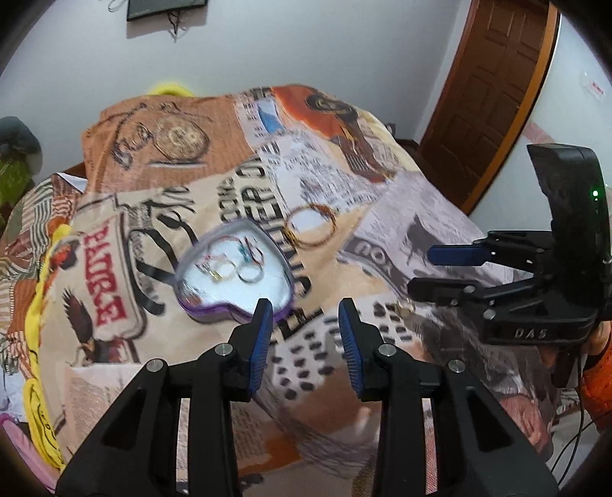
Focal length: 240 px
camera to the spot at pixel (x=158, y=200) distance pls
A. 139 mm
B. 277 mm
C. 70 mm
B

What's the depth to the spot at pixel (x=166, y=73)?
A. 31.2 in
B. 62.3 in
A

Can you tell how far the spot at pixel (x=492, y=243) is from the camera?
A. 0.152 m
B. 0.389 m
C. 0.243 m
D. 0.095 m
A

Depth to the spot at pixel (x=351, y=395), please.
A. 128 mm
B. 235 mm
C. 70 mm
A

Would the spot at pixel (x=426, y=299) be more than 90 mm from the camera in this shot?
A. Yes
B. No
A

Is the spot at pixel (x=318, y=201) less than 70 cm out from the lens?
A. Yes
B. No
A

